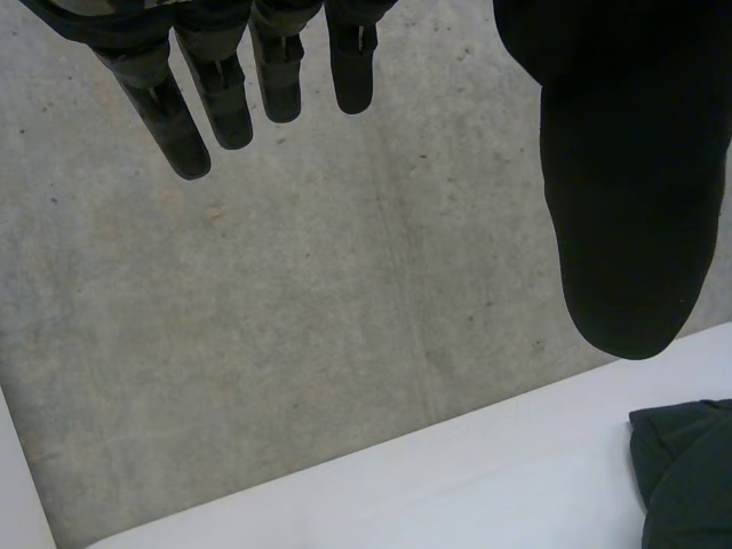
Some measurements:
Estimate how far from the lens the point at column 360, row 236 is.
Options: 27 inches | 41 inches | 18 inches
27 inches
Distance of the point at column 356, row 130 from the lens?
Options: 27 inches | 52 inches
27 inches
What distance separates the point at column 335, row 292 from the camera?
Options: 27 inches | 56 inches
27 inches
